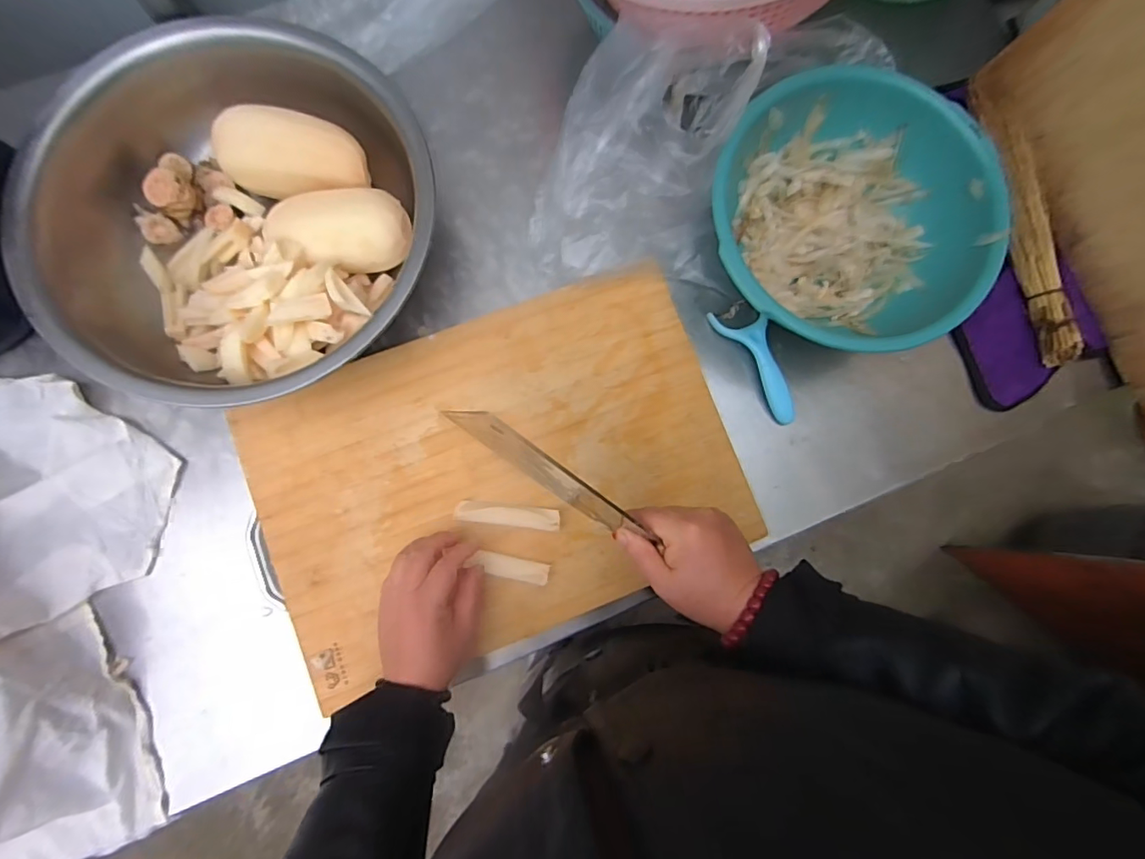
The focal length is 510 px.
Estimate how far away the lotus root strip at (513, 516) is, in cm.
50.6
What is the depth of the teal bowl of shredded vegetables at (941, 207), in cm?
52.0
